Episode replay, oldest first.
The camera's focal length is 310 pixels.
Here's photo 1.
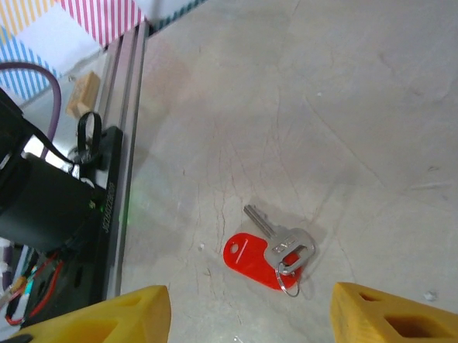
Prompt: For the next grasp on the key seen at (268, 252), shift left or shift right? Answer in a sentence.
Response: Compared with the jaws, the key seen at (268, 252) is off to the right.

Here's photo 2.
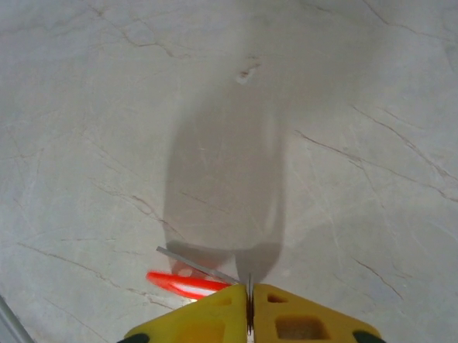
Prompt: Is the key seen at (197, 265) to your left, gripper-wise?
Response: yes

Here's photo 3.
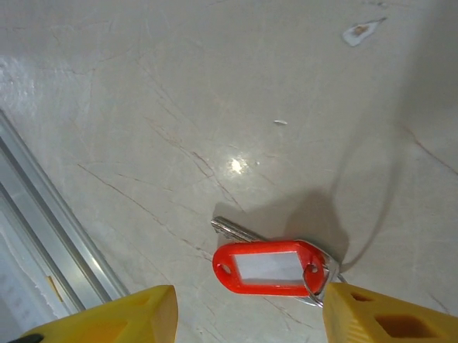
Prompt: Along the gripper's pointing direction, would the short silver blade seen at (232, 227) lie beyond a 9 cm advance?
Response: no

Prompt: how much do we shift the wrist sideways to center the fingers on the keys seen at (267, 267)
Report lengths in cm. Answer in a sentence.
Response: The arm's lateral step to align the jaws with the keys seen at (267, 267) is 0.7 cm right.

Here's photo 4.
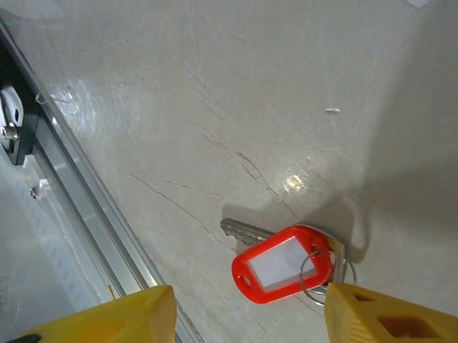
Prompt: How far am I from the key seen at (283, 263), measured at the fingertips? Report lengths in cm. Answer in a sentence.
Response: The separation between the fingertips and the key seen at (283, 263) measures 2.6 cm.

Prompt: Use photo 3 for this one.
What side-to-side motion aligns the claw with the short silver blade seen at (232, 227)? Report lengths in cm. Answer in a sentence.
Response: The sideways correction needed to align the end effector with the short silver blade seen at (232, 227) is 0.7 cm left.

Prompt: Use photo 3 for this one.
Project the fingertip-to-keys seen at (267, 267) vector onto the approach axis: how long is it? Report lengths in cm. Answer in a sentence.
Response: The remaining forward travel before the fingers are even with the keys seen at (267, 267) is 2.6 cm.

